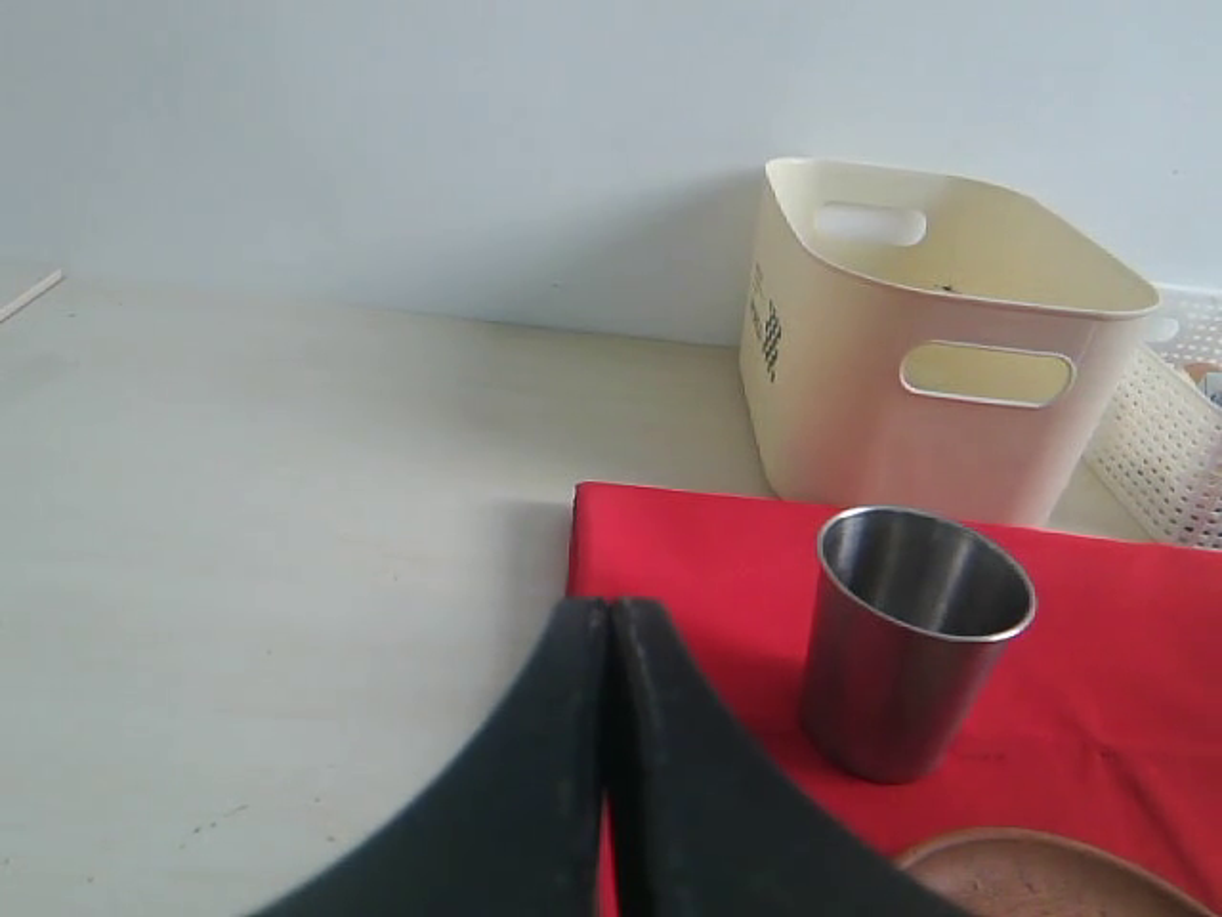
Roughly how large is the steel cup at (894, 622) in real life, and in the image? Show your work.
Physical size ≈ 9.8 cm
Edges: (813, 742), (960, 526)
Size in the image = √((960 − 813)² + (742 − 526)²) = 261 px
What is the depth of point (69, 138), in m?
0.624
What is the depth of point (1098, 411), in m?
0.467
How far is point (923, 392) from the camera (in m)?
0.452
